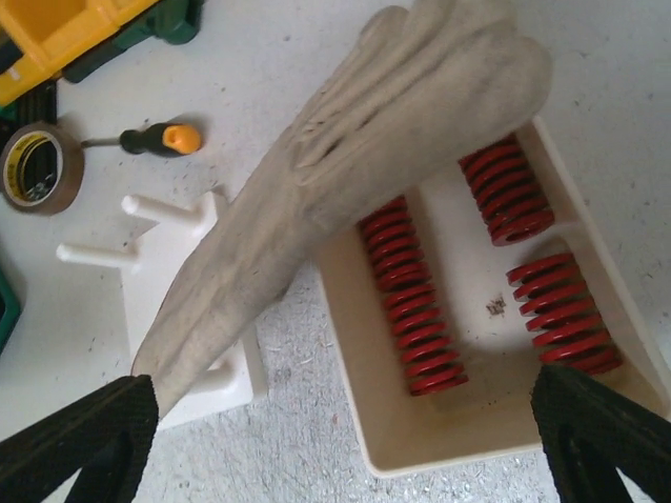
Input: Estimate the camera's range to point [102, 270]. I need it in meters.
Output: ~0.384 meters
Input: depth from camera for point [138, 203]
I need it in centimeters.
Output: ~25.9 centimeters
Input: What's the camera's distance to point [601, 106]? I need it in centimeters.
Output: ~19.9 centimeters
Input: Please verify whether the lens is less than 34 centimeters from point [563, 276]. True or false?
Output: true
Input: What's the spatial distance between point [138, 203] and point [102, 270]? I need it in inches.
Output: ~6.5 inches
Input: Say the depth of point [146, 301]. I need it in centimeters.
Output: ~32.5 centimeters
